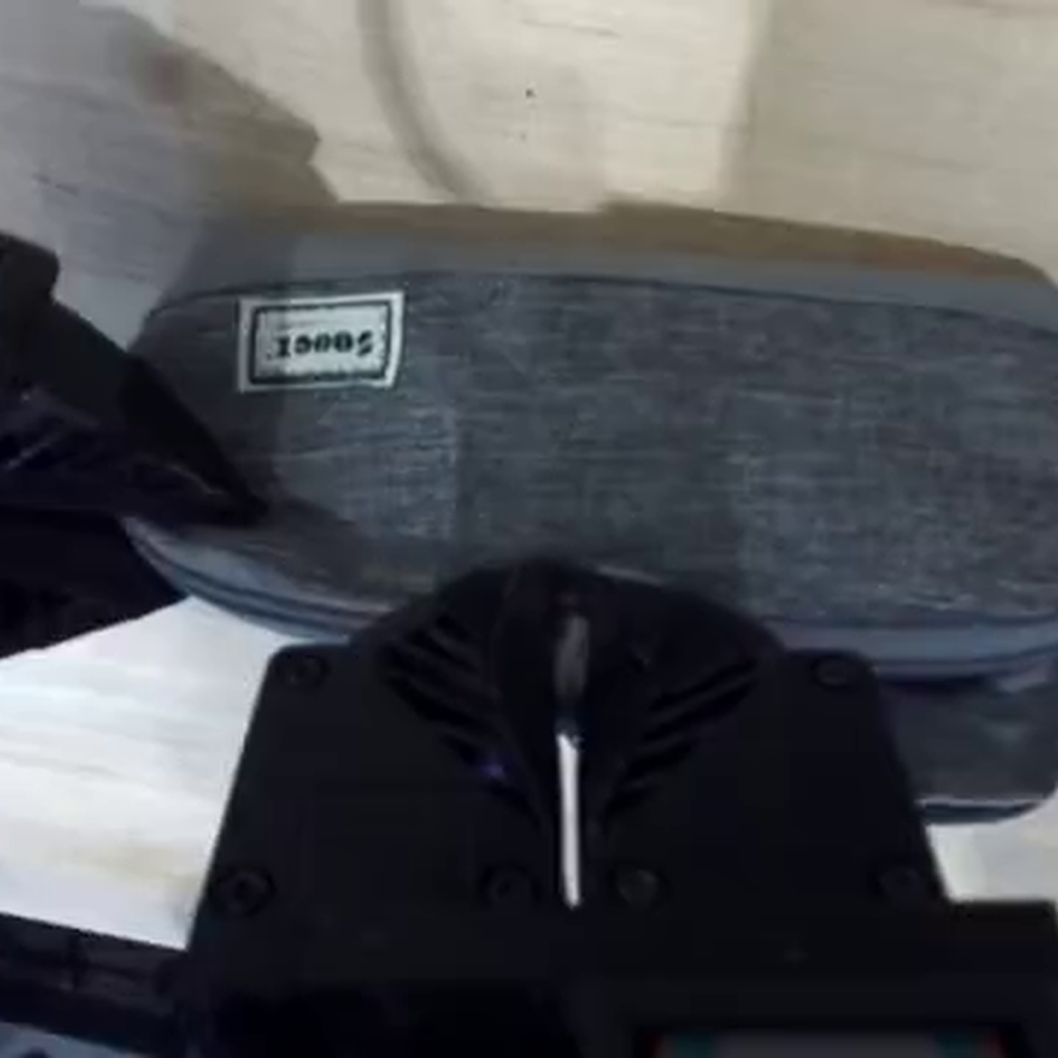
Could you tell me the width of the small white label at pixel (318, 339) in cm?
Answer:
2.0 cm
So how long's the small white label at pixel (318, 339)?
A: 7.0 cm
B: 13.7 cm
C: 3.6 cm
D: 26.8 cm
Answer:
C
